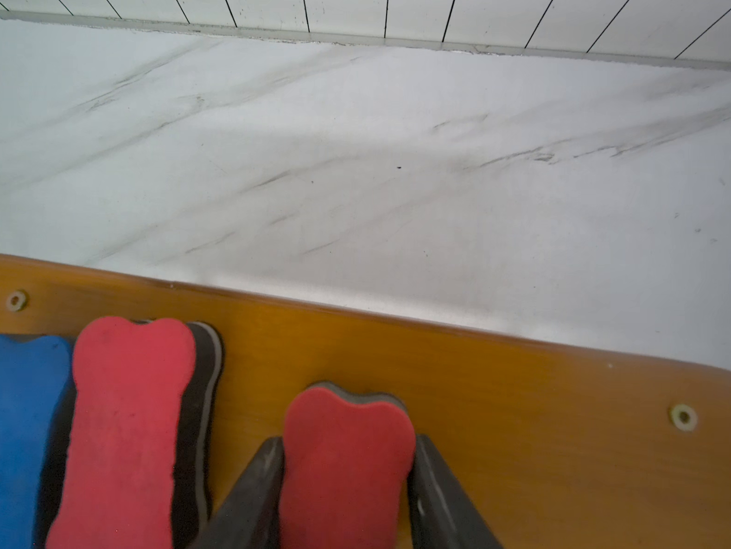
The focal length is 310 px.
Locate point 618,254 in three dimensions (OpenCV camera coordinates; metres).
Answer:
(0.206, -0.016, 0.269)

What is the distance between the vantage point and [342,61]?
0.301 meters

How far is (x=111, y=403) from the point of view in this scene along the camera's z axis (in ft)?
0.273

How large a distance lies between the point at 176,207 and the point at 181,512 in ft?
0.831

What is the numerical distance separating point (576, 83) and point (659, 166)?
9.8 centimetres

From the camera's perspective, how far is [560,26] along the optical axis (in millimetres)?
289

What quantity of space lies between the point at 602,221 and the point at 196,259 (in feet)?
1.139

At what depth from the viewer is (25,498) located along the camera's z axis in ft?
0.260

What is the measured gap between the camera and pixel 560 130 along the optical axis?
29.0 cm

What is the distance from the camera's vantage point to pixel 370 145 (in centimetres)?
28.5

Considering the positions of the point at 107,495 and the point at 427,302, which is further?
the point at 427,302

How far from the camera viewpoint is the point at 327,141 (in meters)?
0.285

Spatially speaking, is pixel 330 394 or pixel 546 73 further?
pixel 546 73

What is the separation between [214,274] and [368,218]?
0.461 feet

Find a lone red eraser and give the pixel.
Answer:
[346,479]

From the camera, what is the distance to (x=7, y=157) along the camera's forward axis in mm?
278

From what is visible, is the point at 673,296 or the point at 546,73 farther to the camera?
the point at 546,73

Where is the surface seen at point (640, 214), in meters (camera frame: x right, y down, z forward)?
(0.229, -0.047, 0.276)
